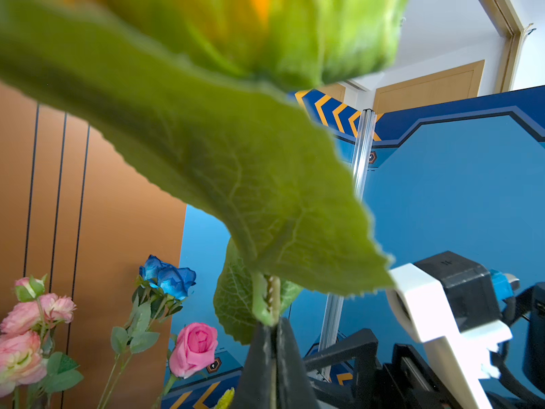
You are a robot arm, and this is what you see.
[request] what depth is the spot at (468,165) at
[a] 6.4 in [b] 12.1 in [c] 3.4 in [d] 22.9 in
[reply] d
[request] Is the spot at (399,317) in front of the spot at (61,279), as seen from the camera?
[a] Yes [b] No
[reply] a
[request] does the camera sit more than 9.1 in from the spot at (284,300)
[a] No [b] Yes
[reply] a
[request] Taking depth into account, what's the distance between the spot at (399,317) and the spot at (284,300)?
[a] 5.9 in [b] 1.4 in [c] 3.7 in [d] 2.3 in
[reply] c
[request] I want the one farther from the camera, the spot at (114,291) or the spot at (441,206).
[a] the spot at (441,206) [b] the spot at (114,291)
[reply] a
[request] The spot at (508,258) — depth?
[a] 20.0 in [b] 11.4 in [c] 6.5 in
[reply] a
